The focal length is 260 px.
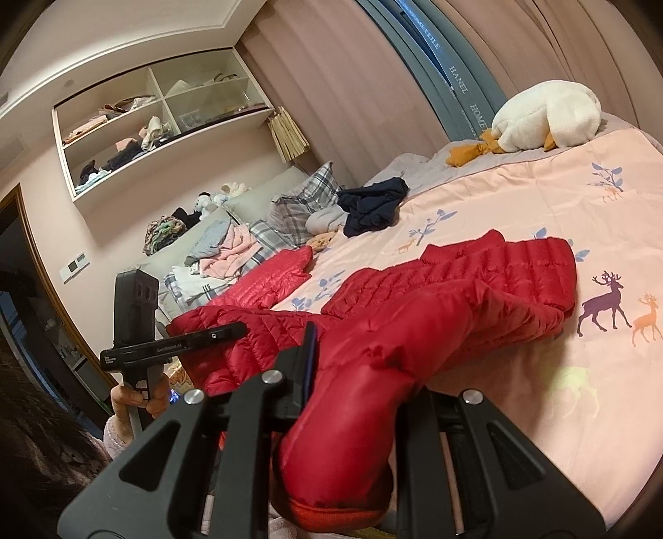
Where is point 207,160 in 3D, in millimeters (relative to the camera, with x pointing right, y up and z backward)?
(-861, 704, -1488)

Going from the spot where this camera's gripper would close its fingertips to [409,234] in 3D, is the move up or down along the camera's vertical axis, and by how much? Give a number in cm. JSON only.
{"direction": "up", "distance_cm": 12.3}

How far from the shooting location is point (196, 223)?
1349 mm

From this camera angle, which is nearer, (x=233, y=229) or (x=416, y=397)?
(x=416, y=397)

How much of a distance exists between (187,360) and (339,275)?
580 mm

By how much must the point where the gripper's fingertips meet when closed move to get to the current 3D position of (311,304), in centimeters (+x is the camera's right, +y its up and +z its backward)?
(-6.1, -7.6, -56.5)

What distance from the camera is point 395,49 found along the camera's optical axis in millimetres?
1003

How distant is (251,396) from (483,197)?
793 millimetres

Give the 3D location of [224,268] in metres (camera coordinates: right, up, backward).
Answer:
(-0.457, -0.020, -1.002)

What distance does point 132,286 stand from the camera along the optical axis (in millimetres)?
220

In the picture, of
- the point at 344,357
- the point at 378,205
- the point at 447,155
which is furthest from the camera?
the point at 447,155

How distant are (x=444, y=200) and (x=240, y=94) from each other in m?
1.736

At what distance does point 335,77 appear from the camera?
1.310 m

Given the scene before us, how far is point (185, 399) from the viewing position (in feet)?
0.211

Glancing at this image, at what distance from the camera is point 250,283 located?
0.887m

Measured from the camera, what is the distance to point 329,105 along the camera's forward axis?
1461 millimetres

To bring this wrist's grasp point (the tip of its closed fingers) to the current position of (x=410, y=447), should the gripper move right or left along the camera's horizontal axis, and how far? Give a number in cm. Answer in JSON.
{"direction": "right", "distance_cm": 1.9}

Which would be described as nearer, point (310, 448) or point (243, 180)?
point (310, 448)

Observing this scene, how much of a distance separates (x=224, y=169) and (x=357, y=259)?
1.285 meters

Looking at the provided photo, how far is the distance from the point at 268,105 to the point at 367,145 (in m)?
0.820

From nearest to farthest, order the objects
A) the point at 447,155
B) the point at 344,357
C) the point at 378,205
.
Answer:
the point at 344,357 → the point at 378,205 → the point at 447,155

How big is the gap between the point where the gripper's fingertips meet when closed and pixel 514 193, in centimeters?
70.0

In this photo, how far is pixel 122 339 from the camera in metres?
0.200

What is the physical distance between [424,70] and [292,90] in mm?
949

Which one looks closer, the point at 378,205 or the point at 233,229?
the point at 378,205

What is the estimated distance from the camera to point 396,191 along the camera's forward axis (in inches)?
35.72

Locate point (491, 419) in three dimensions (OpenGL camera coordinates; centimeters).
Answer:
(4.8, -4.8, -5.5)
